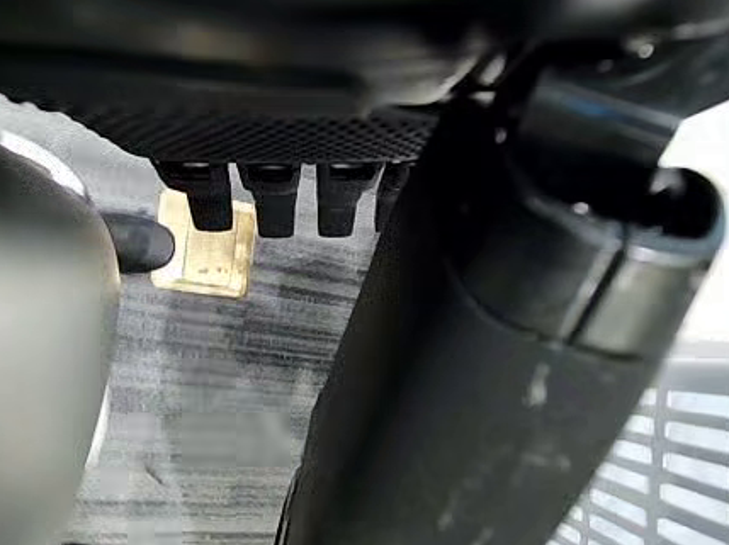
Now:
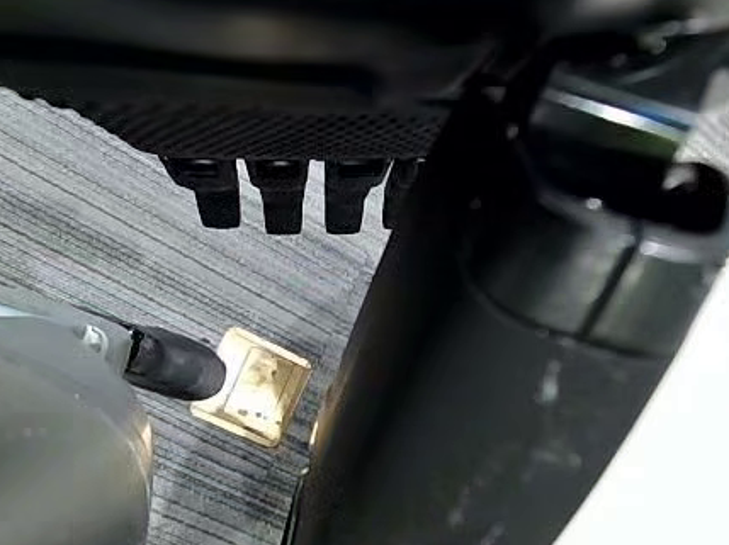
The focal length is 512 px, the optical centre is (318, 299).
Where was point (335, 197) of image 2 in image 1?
on the gripper
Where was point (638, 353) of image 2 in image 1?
on the gripper
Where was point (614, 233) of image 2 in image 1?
on the gripper
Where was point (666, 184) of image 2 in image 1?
on the gripper
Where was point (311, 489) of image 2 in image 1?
on the gripper
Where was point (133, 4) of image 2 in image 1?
on the gripper
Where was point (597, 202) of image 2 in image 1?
on the gripper
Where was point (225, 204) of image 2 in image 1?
on the gripper
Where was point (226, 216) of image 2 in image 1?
on the gripper
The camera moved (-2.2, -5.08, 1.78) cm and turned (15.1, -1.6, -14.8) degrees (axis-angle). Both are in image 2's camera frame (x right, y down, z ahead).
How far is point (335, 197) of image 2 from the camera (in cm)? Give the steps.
Match in image 1: it moves with the camera, so can't triangulate
Estimated depth ≈ 16.1 cm
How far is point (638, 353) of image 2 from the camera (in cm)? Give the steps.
Match in image 1: it moves with the camera, so can't triangulate
Estimated depth ≈ 4.7 cm
